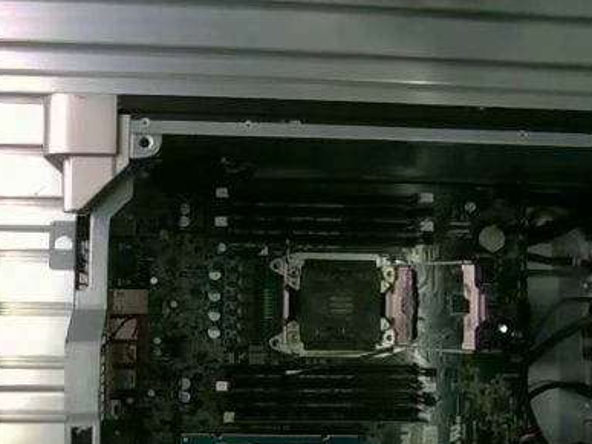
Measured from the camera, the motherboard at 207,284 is 17.0 in away.
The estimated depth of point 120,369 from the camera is 15.7 in.
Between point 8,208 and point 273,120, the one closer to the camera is point 273,120.
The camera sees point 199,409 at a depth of 16.5 in.
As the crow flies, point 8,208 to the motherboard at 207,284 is 6.3 in.
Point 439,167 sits 16.3 in from the camera.
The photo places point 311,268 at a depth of 17.5 in.
